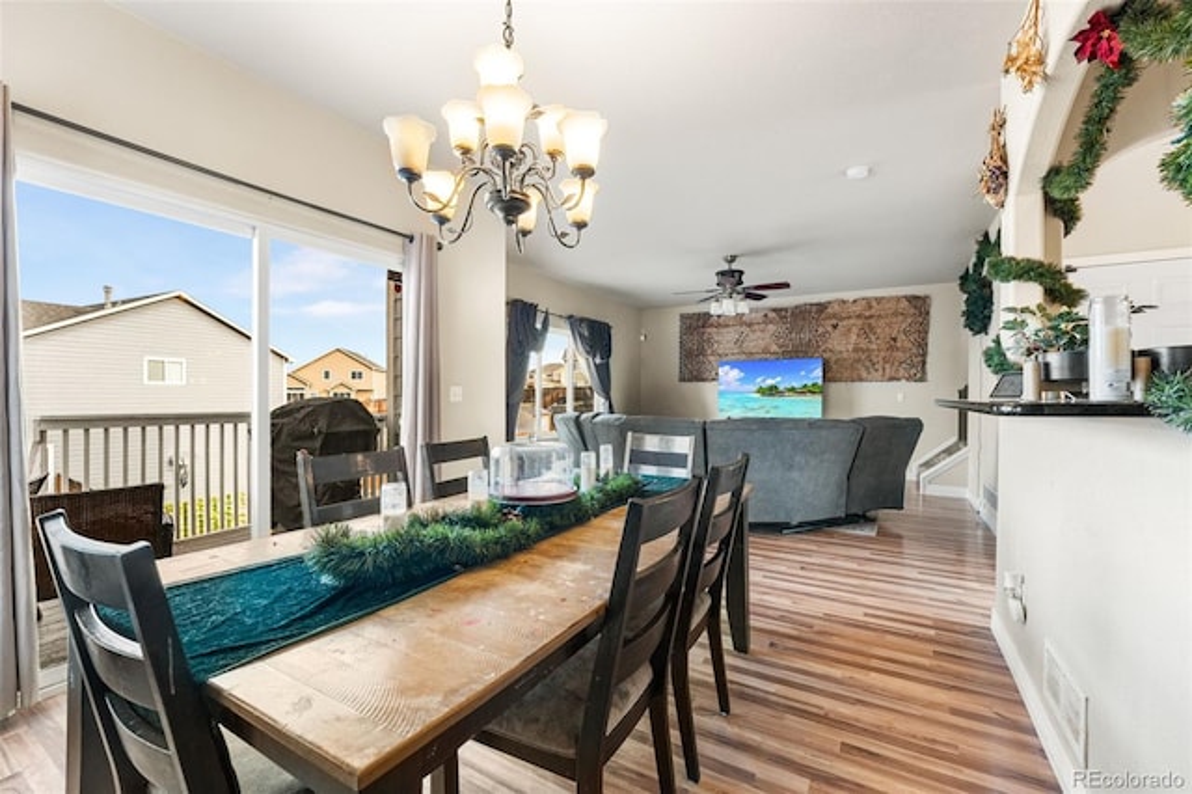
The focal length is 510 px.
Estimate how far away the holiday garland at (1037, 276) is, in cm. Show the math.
Edges: (987, 264), (1086, 293)
Real size ≈ 38.7 cm
Size in pixels = √((1086 − 987)² + (293 − 264)²) = 103 px
Depth = focal length × real size / size in pixels = 510 × 38.7 / 103 = 191.6 cm
